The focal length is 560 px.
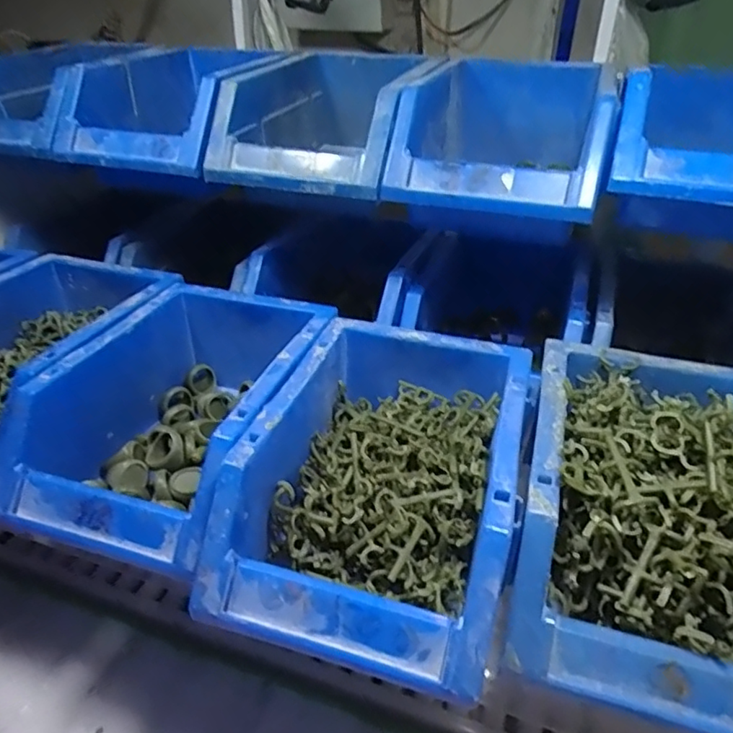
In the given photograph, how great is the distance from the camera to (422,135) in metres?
0.358

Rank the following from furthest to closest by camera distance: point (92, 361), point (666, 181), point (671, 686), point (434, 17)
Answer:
point (434, 17) → point (92, 361) → point (666, 181) → point (671, 686)

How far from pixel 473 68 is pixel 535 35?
0.308m

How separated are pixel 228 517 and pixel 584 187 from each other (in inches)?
9.68

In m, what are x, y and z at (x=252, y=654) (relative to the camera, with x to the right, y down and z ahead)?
(-0.075, 0.189, 0.370)

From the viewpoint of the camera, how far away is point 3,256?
1.426ft

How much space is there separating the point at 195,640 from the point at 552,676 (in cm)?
25.3

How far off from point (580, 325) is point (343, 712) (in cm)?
28.4

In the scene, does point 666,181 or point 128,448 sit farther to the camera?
point 128,448

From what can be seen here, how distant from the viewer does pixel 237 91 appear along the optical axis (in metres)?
0.372

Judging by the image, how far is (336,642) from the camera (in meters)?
0.224

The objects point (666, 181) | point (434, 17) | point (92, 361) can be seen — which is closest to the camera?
point (666, 181)

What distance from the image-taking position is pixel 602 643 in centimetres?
21.5

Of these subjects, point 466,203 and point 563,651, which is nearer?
point 563,651

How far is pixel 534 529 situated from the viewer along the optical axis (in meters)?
0.223

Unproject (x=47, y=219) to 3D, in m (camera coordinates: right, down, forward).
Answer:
(-0.336, -0.155, 0.595)

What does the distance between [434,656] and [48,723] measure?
0.247 m

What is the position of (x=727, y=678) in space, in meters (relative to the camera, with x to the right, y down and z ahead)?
(0.131, 0.113, 0.205)

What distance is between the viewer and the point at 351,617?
224mm

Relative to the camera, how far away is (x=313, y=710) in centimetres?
34.1

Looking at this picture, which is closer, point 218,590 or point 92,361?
point 218,590

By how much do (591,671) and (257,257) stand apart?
341mm

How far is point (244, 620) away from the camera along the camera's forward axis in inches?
9.11
